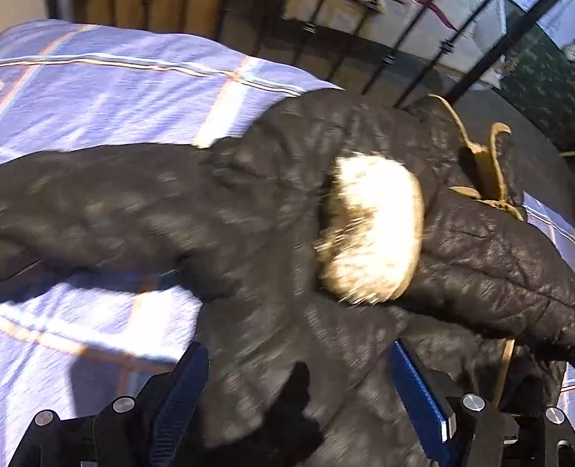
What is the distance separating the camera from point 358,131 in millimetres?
255

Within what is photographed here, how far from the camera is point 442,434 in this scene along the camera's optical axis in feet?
0.194

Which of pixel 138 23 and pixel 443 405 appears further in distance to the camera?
pixel 138 23

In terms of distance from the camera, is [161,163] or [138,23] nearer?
[161,163]

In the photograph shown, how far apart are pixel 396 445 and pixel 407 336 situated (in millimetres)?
83

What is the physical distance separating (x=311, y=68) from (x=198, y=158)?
1.006m

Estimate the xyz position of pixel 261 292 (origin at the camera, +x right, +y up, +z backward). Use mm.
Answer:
(-15, -34, -175)

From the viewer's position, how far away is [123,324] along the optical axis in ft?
0.614

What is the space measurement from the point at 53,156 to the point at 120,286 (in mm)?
107

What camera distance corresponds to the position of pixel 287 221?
203mm

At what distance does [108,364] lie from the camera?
0.171 metres

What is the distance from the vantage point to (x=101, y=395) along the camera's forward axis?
0.527 ft

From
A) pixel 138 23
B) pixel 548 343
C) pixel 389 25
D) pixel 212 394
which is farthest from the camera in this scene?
pixel 389 25

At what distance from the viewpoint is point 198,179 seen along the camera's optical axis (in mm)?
193

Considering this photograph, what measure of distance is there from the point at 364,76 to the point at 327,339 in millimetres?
1200

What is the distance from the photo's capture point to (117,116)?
253mm

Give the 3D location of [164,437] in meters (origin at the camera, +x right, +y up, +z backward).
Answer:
(-0.034, -0.054, -0.064)

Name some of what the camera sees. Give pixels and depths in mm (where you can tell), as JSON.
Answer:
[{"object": "black quilted jacket", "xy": [251, 236], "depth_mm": 186}, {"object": "blue checked sheet", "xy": [67, 92], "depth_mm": 248}, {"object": "green cabinet", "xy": [554, 92]}, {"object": "cream fur cuff", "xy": [370, 226], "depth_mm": 186}]
